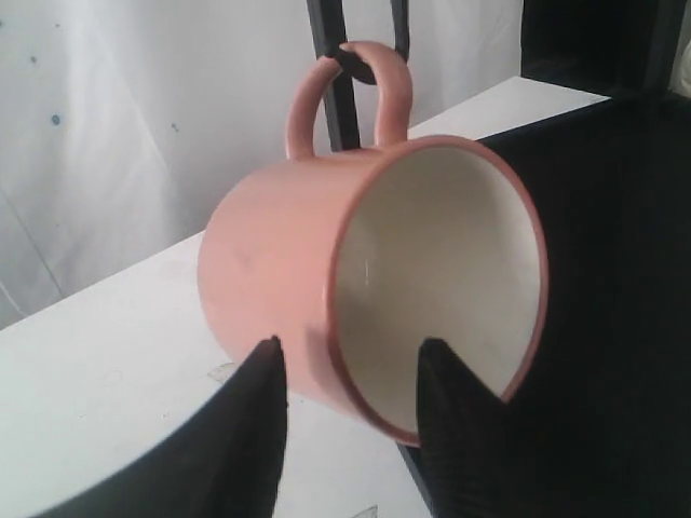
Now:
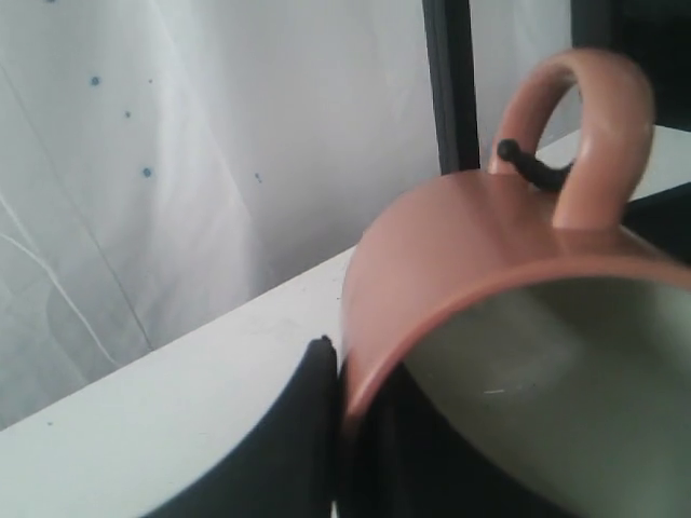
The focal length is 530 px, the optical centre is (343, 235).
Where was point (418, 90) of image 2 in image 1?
hidden
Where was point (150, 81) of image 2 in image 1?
[56, 25]
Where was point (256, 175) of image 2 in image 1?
[171, 127]
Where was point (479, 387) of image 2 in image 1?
hidden
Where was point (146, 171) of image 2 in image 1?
[55, 118]
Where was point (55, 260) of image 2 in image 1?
out of view
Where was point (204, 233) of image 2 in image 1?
[118, 184]
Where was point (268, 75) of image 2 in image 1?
[181, 24]
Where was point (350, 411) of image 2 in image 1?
on the gripper
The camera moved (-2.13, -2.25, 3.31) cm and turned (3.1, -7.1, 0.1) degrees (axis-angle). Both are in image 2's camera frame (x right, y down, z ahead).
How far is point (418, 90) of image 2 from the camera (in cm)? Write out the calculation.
In image 1: hidden, so can't triangulate
Depth ≈ 70.1 cm
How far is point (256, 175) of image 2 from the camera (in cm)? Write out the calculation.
In image 1: (171, 127)
Lens distortion: small
Corrected for the turn = (171, 127) rotated by (-3.1, 7.1, -0.1) degrees = (242, 160)
Shift in y = 160 − 175 = -15 px
Pixels from centre = 160 − 235 = -75 px
Depth = (focal length × move down − pixels from centre × move ahead) / shift = (530 × (-2.25) − (-75) × 3.31) / (-15) = (-1192.5 − (-248.25)) / (-15) = -944.25 / (-15) = 63.0 cm
